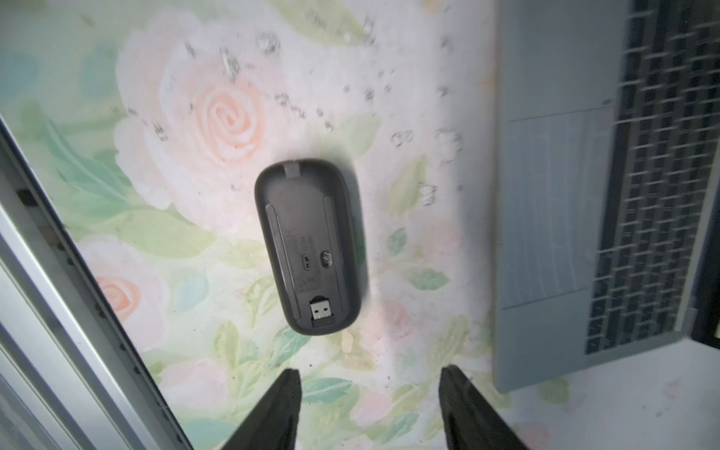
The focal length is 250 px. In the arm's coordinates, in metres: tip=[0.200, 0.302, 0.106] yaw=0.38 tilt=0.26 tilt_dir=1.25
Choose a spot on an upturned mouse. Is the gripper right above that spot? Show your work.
Upturned mouse: pixel (312, 217)
Where the gripper would land: (345, 284)
Error right in the image: about -0.018 m
Error up in the image: about 0.043 m
Image right, in the arm's axes = (cos(yaw), sin(yaw)) = (cos(0.38), sin(0.38)) = (0.929, 0.371)
Image up, in the arm's axes = (-sin(yaw), cos(yaw)) = (-0.371, 0.929)
Move = error right * image right + error up * image up = -0.018 * (0.929, 0.371) + 0.043 * (-0.371, 0.929) = (-0.033, 0.033) m
Goal = tip + move = (0.200, 0.302) + (-0.033, 0.033) = (0.167, 0.335) m
Length of the move = sqrt((-0.033)^2 + 0.033^2) = 0.047 m
Lined up (within 0.02 m)? 0.047 >= 0.02, so no
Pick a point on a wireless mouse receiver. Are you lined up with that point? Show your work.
Wireless mouse receiver: pixel (321, 311)
Where the gripper would land: (345, 284)
Error right in the image: about -0.015 m
Error up in the image: about -0.017 m
Image right, in the arm's axes = (cos(yaw), sin(yaw)) = (cos(0.38), sin(0.38)) = (0.929, 0.371)
Image up, in the arm's axes = (-sin(yaw), cos(yaw)) = (-0.371, 0.929)
Move = error right * image right + error up * image up = -0.015 * (0.929, 0.371) + (-0.017) * (-0.371, 0.929) = (-0.008, -0.021) m
Goal = tip + move = (0.200, 0.302) + (-0.008, -0.021) = (0.192, 0.281) m
Length of the move = sqrt((-0.008)^2 + (-0.021)^2) = 0.022 m
Lined up (within 0.02 m)? 0.022 >= 0.02, so no
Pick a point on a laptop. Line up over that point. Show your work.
Laptop: pixel (552, 202)
Where the gripper would land: (345, 284)
Error right in the image: about 0.162 m
Error up in the image: about 0.045 m
Image right, in the arm's axes = (cos(yaw), sin(yaw)) = (cos(0.38), sin(0.38)) = (0.929, 0.371)
Image up, in the arm's axes = (-sin(yaw), cos(yaw)) = (-0.371, 0.929)
Move = error right * image right + error up * image up = 0.162 * (0.929, 0.371) + 0.045 * (-0.371, 0.929) = (0.134, 0.102) m
Goal = tip + move = (0.200, 0.302) + (0.134, 0.102) = (0.334, 0.404) m
Length of the move = sqrt(0.134^2 + 0.102^2) = 0.168 m
Lined up already (within 0.02 m)? 0.168 >= 0.02, so no
